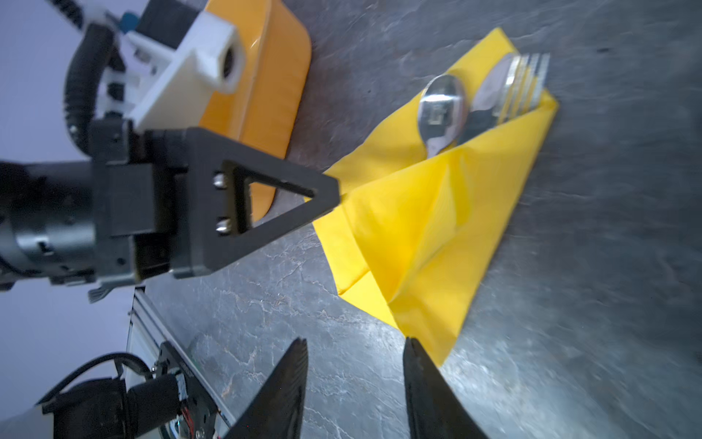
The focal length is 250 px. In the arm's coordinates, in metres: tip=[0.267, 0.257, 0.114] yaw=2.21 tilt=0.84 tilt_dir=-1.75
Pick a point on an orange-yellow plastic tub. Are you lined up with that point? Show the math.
Orange-yellow plastic tub: at (265, 75)
Going straight down, the gripper lands at: (427, 306)
Gap right in the picture: about -0.133 m
Gap up in the picture: about 0.182 m
Picture right, in the arm's axes = (cos(yaw), sin(yaw)) = (cos(2.21), sin(2.21)) = (-0.597, 0.803)
Picture up, in the arm's axes = (-sin(yaw), cos(yaw)) = (-0.803, -0.597)
Move = gap right * picture right + gap up * picture up = -0.133 * (-0.597, 0.803) + 0.182 * (-0.803, -0.597) = (-0.067, -0.215) m
New position = tip + move = (0.267, 0.257) + (-0.067, -0.215) = (0.200, 0.042) m
Length of the move = sqrt((-0.067)^2 + (-0.215)^2) = 0.225 m
Lined up (within 0.02 m)? 0.225 >= 0.02, so no
